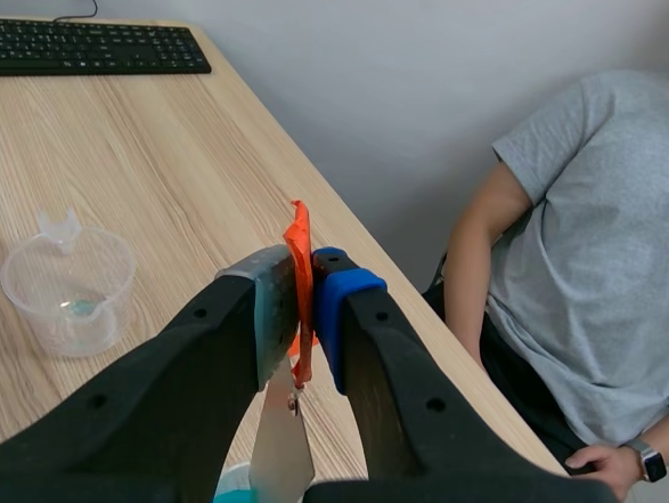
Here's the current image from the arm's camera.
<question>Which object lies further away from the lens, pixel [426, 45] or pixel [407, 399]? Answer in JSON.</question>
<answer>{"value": "pixel [426, 45]"}</answer>
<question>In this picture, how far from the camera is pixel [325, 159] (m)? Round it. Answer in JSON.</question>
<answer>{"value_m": 0.99}</answer>
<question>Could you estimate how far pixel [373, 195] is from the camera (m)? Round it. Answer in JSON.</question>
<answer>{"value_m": 1.05}</answer>
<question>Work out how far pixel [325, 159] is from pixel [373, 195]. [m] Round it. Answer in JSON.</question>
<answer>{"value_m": 0.15}</answer>
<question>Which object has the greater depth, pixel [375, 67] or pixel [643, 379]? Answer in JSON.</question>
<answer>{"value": "pixel [375, 67]"}</answer>
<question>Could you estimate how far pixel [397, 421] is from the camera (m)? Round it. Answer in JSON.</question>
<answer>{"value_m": 0.07}</answer>
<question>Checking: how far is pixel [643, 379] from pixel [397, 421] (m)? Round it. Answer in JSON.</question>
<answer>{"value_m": 0.83}</answer>
